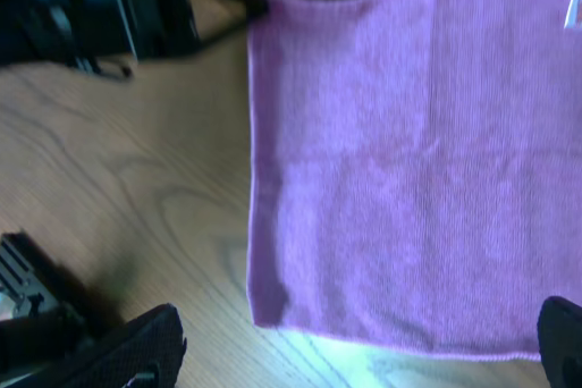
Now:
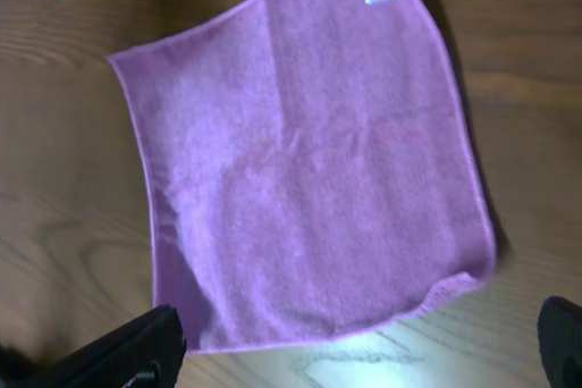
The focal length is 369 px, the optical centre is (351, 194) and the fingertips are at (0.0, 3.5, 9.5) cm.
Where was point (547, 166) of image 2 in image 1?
out of view
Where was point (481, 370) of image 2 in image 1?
out of view
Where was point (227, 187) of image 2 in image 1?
[344, 173]
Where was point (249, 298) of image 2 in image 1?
[341, 289]
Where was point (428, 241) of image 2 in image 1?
[562, 287]
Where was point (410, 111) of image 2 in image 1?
[576, 152]
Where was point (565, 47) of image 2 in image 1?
out of view
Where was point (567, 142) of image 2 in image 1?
out of view
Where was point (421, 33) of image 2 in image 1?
out of view
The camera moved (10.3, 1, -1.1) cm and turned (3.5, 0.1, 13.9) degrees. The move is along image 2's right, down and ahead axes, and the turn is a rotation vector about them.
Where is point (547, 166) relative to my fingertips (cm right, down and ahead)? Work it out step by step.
Match in image 1: out of view, so can't triangulate
Depth by eye ≈ 22.9 cm
Right of the camera = (x - centre x) × depth / focal length = (547 - 351) × 22.9 / 369 = 12.2 cm
Down from the camera = (y - centre y) × depth / focal length = (166 - 194) × 22.9 / 369 = -1.7 cm
From the fingertips = (right, down, depth) - fingertips = (12.2, -1.7, 22.9) - (0.0, 3.5, 9.5) = (12.2, -5.2, 13.4) cm
Between the fingers? no
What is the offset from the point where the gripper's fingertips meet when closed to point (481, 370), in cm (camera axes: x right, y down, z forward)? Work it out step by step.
Match in image 1: out of view, so can't triangulate
Depth by eye ≈ 24.1 cm
Right of the camera ≈ 8.6 cm
Down from the camera ≈ 11.6 cm
From the fingertips = (right, down, depth) - fingertips = (8.6, 11.6, 24.1) - (0.0, 3.5, 9.5) = (8.6, 8.1, 14.6) cm
Between the fingers? no
